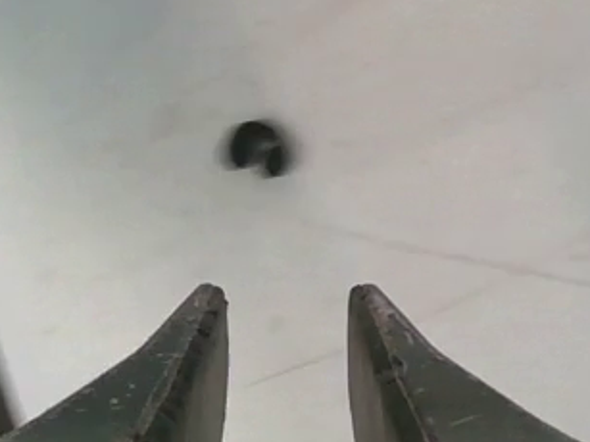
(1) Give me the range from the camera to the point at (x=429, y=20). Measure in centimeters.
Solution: 33.0 centimeters
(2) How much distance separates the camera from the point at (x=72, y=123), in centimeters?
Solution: 35.1 centimeters
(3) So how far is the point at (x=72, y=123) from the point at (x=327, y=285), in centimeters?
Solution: 12.9 centimeters
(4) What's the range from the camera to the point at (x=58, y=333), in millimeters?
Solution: 342 millimeters
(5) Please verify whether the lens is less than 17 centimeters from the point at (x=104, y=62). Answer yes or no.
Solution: no
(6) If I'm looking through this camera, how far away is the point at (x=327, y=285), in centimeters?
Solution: 32.6 centimeters
